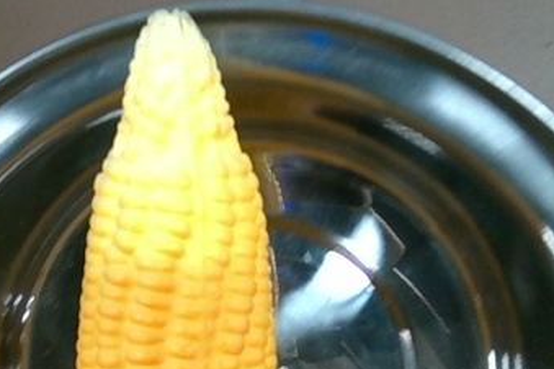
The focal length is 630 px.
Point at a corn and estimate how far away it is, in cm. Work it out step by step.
Position in the image: (177, 360)
Edges: (79, 338), (273, 338)
Apparent size = 273 - 79 = 194 px
Actual size ≈ 3.9 cm
Distance from the camera = focal length * actual size / apparent size = 630 * 3.9 / 194 = 12.7 cm
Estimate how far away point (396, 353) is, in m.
0.216
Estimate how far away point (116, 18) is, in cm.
17.3
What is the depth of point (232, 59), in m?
0.165
